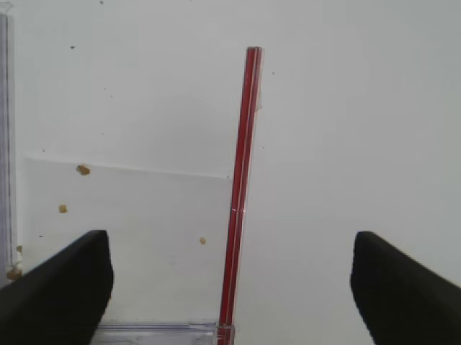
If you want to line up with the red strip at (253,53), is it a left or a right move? right
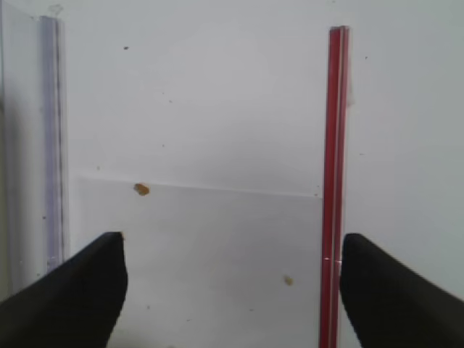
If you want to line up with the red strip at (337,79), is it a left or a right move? right
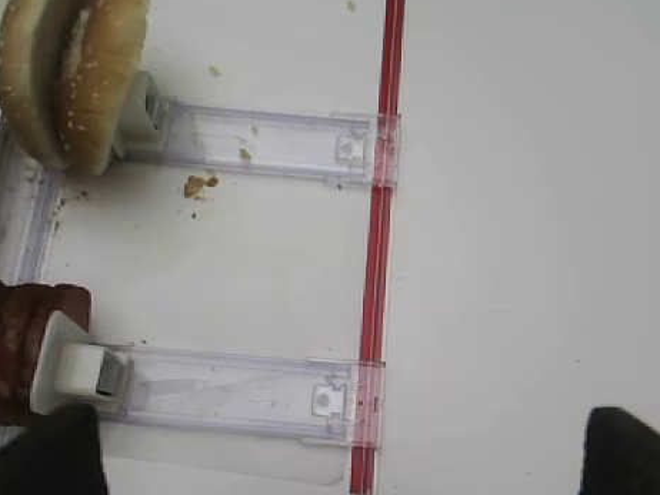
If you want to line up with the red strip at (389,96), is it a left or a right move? right
